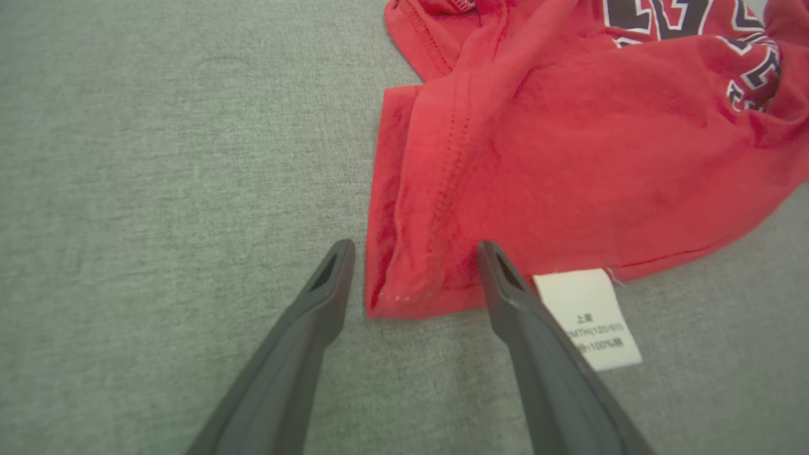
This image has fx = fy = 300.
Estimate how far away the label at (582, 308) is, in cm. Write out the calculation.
Actual span ≈ 3.2 cm
Edges: (568, 272), (608, 369)
Span in the image = √((608 - 568)² + (369 - 272)²) = 105 px
Depth = focal length · actual span / span in the image = 300 · 3.2 / 105 = 9.1 cm
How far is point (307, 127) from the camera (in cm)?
12.2
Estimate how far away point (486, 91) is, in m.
0.11
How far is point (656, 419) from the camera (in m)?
0.10
